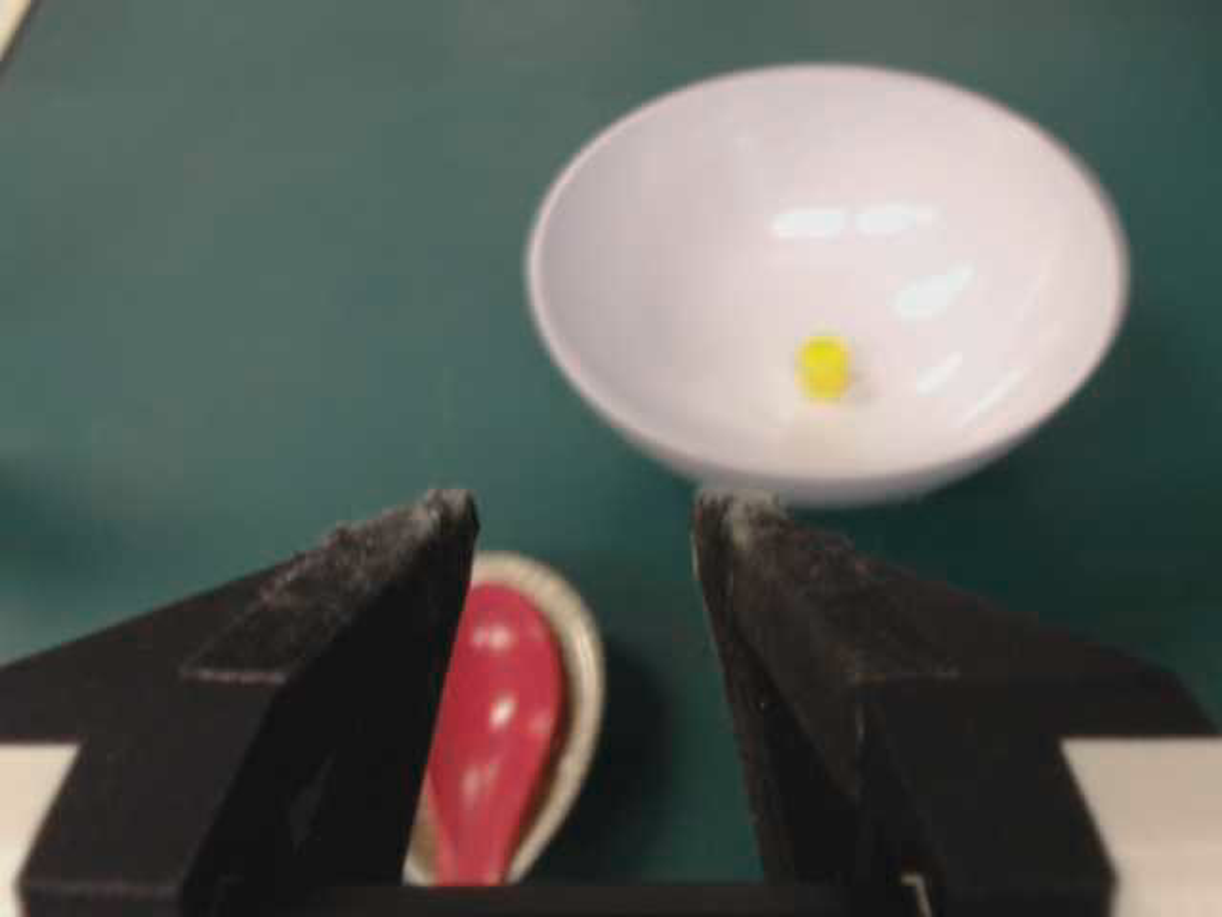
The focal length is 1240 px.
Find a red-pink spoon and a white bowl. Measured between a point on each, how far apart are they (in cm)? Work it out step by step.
Red-pink spoon: at (491, 726), depth ≈ 29.8 cm
White bowl: at (825, 277), depth ≈ 38.8 cm
Offset across the image ≈ 15.6 cm
Depth offset = 38.8 − 29.8 = 9.0 cm
Distance = √(offset across the image² + depth offset²) = √(15.6² + 9.0²) = 18.0 cm
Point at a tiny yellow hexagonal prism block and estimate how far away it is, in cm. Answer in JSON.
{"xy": [821, 365], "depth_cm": 35.8}
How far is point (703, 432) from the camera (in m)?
0.35
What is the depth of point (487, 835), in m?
0.28
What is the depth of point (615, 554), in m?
0.35
